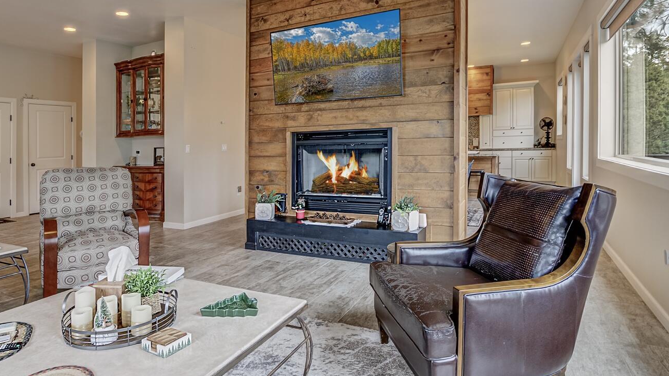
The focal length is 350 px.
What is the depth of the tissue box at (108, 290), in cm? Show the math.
Endpoints: (92, 286), (124, 288)
Real span ≈ 14.3 cm
Apparent span = √((124 − 92)² + (288 − 286)²) = 32 px
Depth = focal length × real span / apparent span = 350 × 14.3 / 32 = 156.4 cm
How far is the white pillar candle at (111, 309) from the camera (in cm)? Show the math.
Endpoints: (106, 296), (117, 325)
Real span ≈ 12.5 cm
Apparent span = √((117 − 106)² + (325 − 296)²) = 31 px
Depth = focal length × real span / apparent span = 350 × 12.5 / 31 = 141.1 cm
